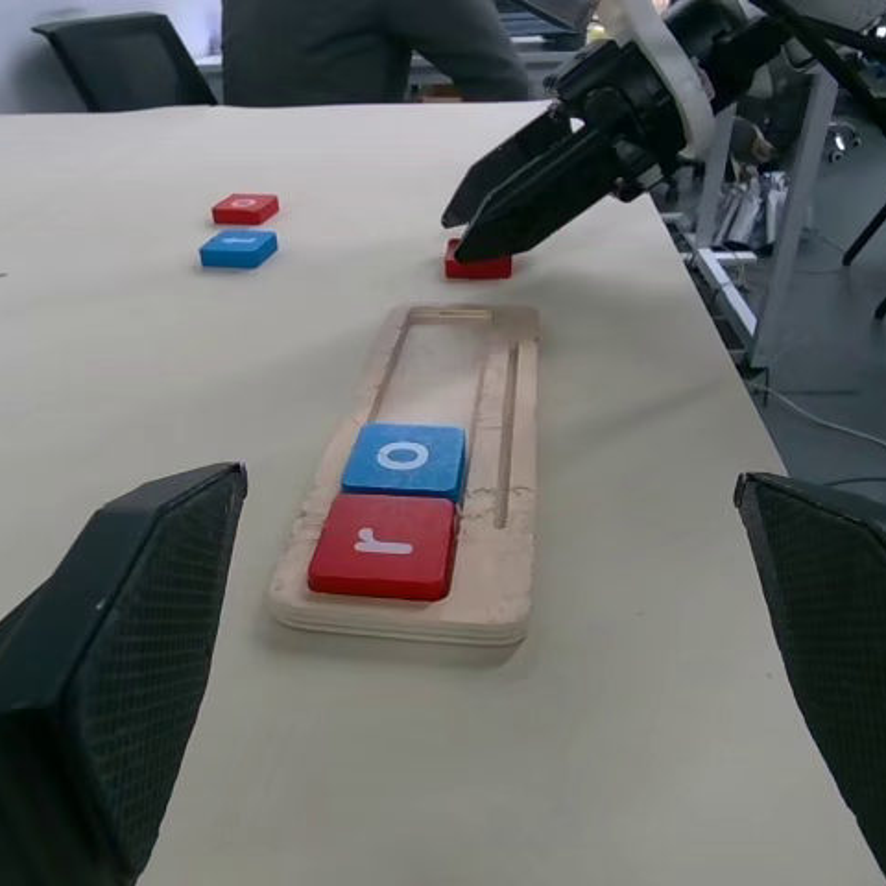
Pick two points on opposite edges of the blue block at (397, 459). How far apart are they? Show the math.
True span: about 3.0 cm
Edges: (351, 455), (463, 465)
Span in pixels = sqrt((463 - 351)^2 + (465 - 455)^2) = 112 px
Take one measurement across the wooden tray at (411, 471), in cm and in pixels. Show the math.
True span: about 5.8 cm
Edges: (320, 467), (536, 477)
Span in pixels = sqrt((536 - 320)^2 + (477 - 467)^2) = 216 px
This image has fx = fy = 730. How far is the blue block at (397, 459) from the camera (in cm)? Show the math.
Distance from the camera = focal length * true span / span in pixels = 730 * 3.0 / 112 = 19.6 cm
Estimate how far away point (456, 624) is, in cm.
15.2
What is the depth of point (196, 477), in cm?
8.7
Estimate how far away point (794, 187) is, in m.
1.250
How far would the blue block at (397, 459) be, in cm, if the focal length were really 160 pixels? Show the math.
Distance from the camera = focal length * true span / span in pixels = 160 * 3.0 / 112 = 4.3 cm
